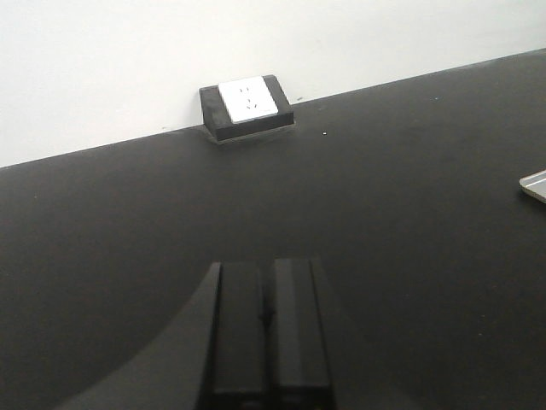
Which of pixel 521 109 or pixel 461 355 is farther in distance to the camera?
pixel 521 109

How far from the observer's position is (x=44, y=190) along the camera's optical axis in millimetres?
618

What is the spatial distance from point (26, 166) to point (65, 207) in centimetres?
16.7

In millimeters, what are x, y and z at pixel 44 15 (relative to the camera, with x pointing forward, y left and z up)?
(614, 317, 247)

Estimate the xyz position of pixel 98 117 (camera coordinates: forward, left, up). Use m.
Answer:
(0.708, 0.276, 0.115)

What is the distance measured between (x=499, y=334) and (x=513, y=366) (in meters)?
0.030

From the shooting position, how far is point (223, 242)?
485mm

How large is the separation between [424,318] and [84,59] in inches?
23.55

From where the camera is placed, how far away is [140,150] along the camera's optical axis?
0.708m

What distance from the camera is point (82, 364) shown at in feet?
1.180

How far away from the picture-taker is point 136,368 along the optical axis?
7.3 centimetres

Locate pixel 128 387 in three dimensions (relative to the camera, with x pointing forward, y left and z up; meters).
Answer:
(0.068, 0.022, -0.032)

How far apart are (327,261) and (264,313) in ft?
1.185

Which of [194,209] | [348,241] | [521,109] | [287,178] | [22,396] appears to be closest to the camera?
[22,396]

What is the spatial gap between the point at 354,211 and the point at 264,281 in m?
0.427

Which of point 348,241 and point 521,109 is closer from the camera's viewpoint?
point 348,241

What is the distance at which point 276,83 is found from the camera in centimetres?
77.5

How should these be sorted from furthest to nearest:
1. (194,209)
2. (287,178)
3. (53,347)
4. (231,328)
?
1. (287,178)
2. (194,209)
3. (53,347)
4. (231,328)

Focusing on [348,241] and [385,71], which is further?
[385,71]

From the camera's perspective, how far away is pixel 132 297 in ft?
1.382

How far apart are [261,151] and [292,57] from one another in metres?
0.230

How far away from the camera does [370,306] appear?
39.2cm

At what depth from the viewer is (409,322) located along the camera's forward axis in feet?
1.227
